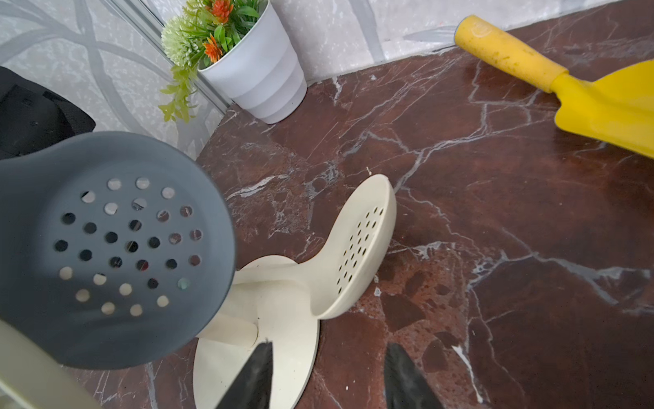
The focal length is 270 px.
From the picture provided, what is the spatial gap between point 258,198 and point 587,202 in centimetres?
30.7

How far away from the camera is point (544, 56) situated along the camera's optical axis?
20.9cm

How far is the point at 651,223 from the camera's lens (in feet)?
0.478

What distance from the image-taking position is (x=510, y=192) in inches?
7.51

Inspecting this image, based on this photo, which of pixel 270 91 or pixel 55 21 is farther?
pixel 55 21

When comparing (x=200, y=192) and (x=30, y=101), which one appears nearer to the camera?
(x=200, y=192)

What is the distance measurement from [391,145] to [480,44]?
10.9cm

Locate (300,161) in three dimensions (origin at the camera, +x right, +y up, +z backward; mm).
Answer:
(-33, 50, -341)

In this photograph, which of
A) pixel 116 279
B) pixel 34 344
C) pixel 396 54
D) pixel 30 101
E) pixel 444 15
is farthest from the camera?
pixel 396 54

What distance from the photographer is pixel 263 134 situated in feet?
1.410

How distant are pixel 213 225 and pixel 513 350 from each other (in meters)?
0.171

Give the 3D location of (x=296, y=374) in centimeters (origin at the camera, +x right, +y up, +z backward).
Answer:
(-2.2, -11.6, -20.3)

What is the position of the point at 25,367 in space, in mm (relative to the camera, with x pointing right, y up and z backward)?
(-109, -55, -99)

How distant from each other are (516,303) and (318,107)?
312 mm

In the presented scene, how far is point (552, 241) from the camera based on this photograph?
16.5 centimetres

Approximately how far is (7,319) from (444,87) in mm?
336

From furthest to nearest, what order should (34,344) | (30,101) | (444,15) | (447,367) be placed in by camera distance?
(444,15) → (30,101) → (447,367) → (34,344)

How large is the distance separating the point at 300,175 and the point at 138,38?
0.446m

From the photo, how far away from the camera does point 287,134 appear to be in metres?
0.391

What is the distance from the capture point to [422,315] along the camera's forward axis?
182 mm

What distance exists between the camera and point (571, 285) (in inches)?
5.94

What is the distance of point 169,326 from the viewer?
13.8 centimetres

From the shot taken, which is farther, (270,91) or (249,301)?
(270,91)
